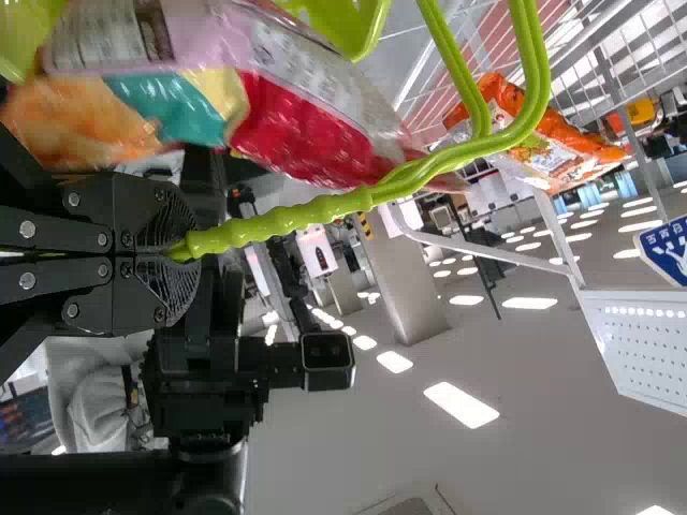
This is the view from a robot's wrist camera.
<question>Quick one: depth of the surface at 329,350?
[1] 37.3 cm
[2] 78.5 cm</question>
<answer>1</answer>
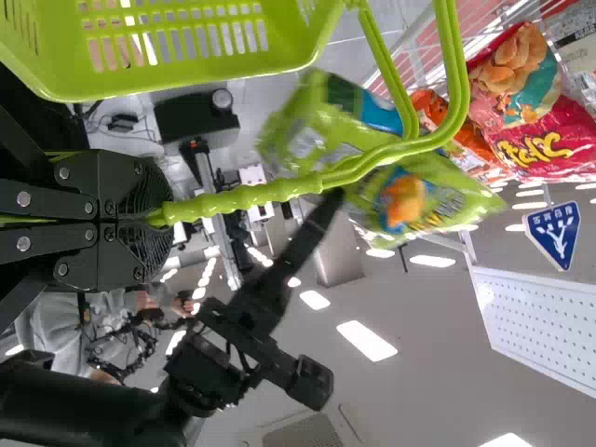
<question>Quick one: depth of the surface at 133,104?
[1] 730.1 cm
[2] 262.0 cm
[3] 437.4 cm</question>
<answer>2</answer>
